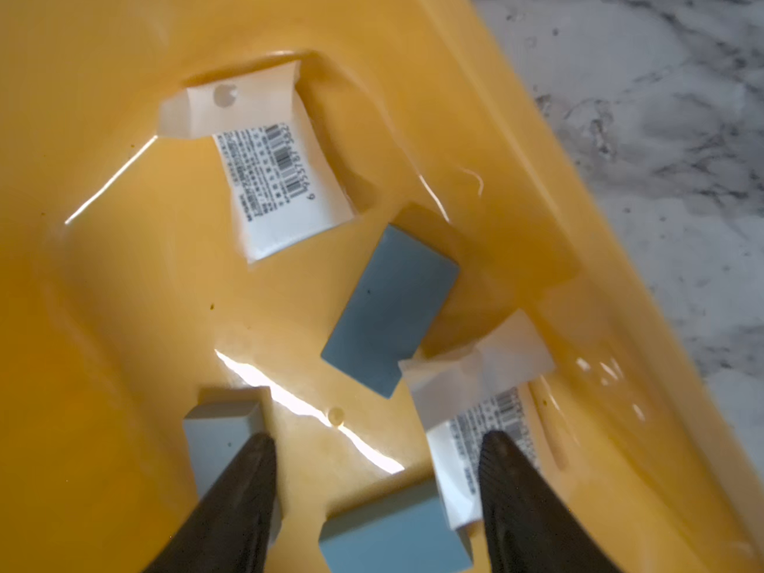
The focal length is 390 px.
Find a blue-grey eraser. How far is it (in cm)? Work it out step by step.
Pixel: (409, 276)
Edges: (353, 378), (425, 245)
Apparent size = √((425 - 353)² + (378 - 245)²) = 151 px
True size ≈ 4.4 cm
Distance from the camera = focal length · true size / apparent size = 390 · 4.4 / 151 = 11.4 cm
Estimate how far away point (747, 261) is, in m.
0.114
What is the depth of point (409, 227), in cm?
12.4
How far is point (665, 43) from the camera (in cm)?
11.1
